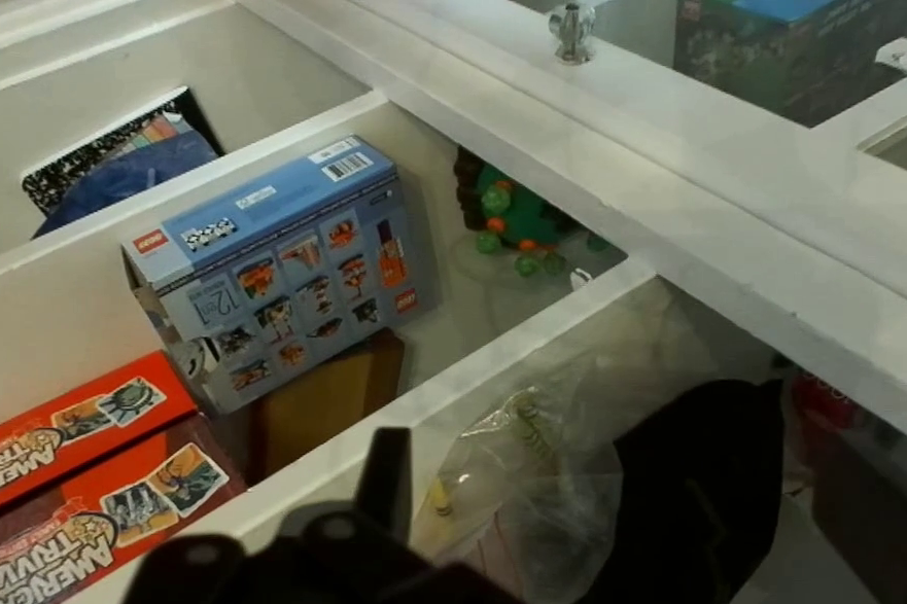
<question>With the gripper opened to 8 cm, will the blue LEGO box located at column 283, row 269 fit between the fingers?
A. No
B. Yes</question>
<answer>A</answer>
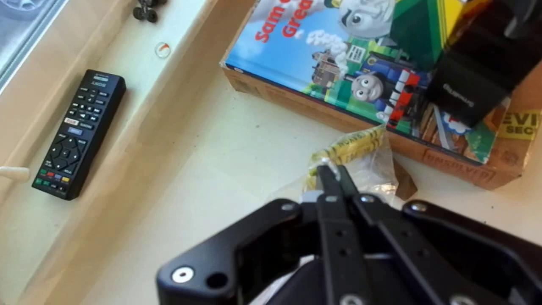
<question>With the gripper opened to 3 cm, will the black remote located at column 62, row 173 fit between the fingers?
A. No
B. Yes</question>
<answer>A</answer>
